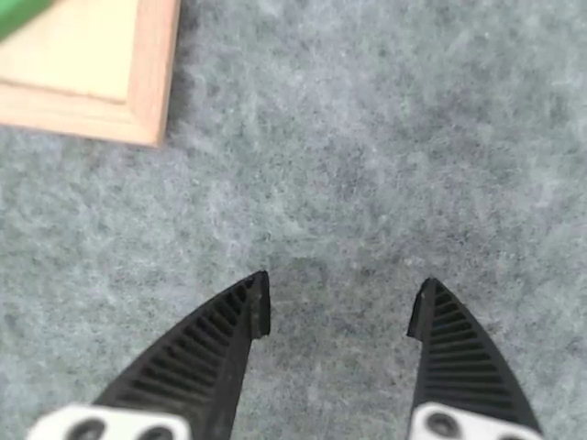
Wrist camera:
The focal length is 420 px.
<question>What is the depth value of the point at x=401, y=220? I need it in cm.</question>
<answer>around 13.7 cm</answer>
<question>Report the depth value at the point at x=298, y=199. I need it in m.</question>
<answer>around 0.132 m</answer>
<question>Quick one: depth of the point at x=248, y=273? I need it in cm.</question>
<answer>around 13.0 cm</answer>
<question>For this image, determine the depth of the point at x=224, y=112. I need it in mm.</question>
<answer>around 126 mm</answer>
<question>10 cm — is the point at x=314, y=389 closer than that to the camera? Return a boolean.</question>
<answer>false</answer>
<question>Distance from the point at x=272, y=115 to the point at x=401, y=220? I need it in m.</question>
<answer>around 0.054 m</answer>
